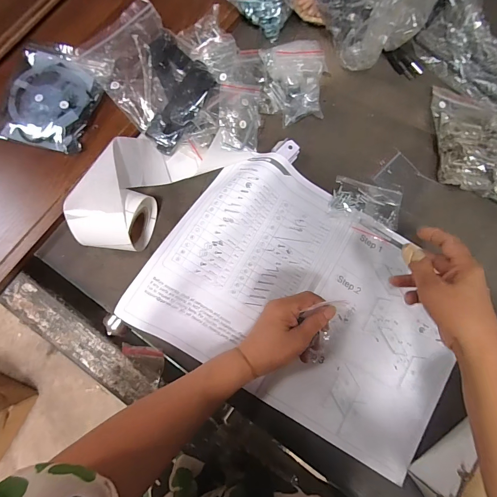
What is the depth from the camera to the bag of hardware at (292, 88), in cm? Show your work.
Edges: (293, 41), (293, 123)
Actual span parallel to the image plane: about 11.7 cm
Span in the image = 123 - 41 = 82 px
Focal length: about 310 px
Distance from the camera = focal length * actual span / span in the image = 310 * 11.7 / 82 = 44.2 cm
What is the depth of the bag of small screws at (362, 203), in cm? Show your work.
Edges: (332, 194), (399, 212)
Actual span parallel to the image plane: about 9.5 cm
Span in the image = sqrt((399 - 332)^2 + (212 - 194)^2) = 69 px
Distance from the camera = focal length * actual span / span in the image = 310 * 9.5 / 69 = 42.7 cm
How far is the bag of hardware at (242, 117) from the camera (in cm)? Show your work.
Edges: (240, 85), (238, 150)
Actual span parallel to the image plane: about 8.9 cm
Span in the image = sqrt((240 - 238)^2 + (150 - 85)^2) = 65 px
Distance from the camera = focal length * actual span / span in the image = 310 * 8.9 / 65 = 42.4 cm
